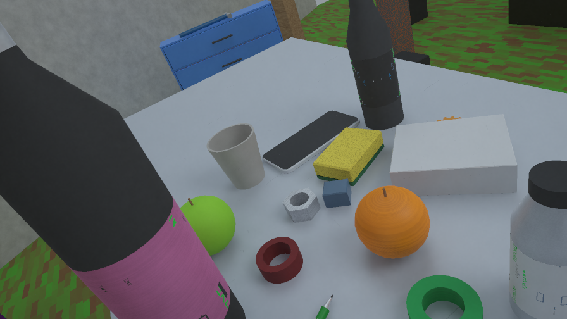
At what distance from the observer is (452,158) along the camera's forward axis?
0.406 m

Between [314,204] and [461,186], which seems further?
[314,204]

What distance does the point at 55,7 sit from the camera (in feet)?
7.843

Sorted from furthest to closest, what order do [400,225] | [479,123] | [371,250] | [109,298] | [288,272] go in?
[479,123] > [288,272] > [371,250] > [400,225] > [109,298]

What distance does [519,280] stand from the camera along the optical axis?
26.5 centimetres

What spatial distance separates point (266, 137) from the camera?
664 millimetres

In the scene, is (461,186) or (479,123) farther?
(479,123)

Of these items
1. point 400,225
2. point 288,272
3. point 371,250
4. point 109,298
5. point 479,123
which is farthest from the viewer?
point 479,123

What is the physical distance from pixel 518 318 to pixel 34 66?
0.384 m

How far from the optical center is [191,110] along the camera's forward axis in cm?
90.1

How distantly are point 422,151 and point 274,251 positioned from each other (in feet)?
0.678

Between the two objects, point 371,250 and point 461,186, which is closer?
point 371,250

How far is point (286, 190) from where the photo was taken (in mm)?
518

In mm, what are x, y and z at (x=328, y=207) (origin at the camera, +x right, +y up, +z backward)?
(56, -60, -460)

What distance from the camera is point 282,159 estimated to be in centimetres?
57.1

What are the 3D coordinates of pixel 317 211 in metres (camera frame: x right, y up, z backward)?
(0.042, -0.065, -0.460)

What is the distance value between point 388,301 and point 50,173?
286mm

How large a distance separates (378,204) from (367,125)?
0.257 m

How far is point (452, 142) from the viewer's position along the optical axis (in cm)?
42.7

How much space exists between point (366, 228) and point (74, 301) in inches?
73.95

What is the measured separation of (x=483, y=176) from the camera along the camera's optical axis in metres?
0.387

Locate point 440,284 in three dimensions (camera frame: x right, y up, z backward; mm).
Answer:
(132, -105, -312)

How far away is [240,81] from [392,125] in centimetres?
50.4
